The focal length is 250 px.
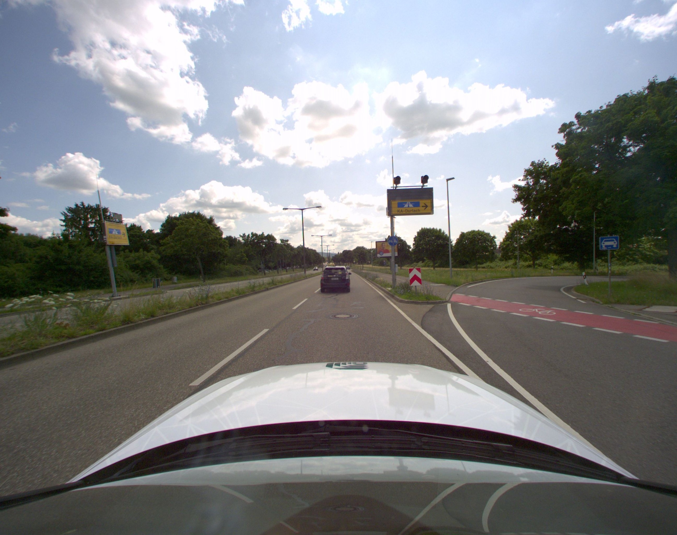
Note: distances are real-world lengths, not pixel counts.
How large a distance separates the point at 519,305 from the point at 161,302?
13.1 metres

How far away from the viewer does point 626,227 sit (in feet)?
64.5

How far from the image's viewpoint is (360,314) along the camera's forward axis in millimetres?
7939

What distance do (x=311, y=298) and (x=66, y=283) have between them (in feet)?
93.3

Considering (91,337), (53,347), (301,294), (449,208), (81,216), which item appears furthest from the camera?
(81,216)

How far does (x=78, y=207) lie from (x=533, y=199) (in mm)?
73787

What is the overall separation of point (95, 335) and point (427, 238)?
77.3 metres

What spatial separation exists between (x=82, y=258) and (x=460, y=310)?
1330 inches

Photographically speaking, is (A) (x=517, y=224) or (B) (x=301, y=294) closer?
(B) (x=301, y=294)

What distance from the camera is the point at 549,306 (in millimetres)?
9905

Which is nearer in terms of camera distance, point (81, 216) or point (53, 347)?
point (53, 347)

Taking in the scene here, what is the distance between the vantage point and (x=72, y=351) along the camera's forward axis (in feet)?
15.8

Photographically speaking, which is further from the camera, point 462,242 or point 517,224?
point 462,242

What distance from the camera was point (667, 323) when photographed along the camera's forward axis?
7291 millimetres

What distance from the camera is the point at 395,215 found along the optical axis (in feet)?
47.6

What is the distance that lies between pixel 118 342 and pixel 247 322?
2729 millimetres

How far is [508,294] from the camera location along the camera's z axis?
45.4 ft

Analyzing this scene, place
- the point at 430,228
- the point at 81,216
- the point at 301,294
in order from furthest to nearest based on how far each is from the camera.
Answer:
the point at 430,228 > the point at 81,216 > the point at 301,294

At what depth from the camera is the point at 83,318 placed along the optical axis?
6.01m

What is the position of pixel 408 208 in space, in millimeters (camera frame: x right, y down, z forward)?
(3694, -3251, 14440)

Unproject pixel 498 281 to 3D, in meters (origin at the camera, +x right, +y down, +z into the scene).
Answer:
(14.27, 1.37, 23.26)

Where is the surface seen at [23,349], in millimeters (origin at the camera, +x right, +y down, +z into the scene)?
(-5556, 1440, 4406)

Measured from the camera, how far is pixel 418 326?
635 centimetres
